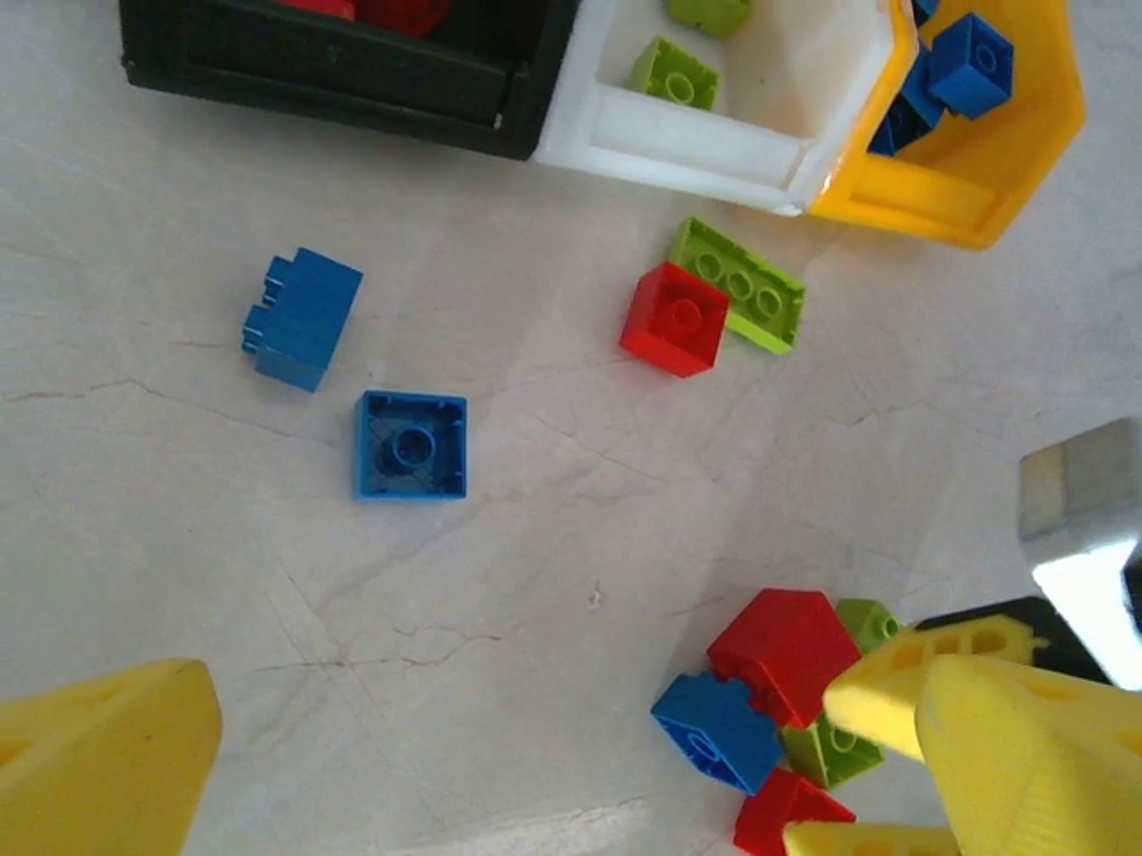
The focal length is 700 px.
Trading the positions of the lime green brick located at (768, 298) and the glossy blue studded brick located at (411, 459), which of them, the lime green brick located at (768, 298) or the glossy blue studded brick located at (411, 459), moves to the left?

the lime green brick

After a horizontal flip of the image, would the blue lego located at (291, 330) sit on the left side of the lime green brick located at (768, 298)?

no

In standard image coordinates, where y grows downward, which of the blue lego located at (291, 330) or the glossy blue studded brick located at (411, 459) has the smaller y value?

the blue lego

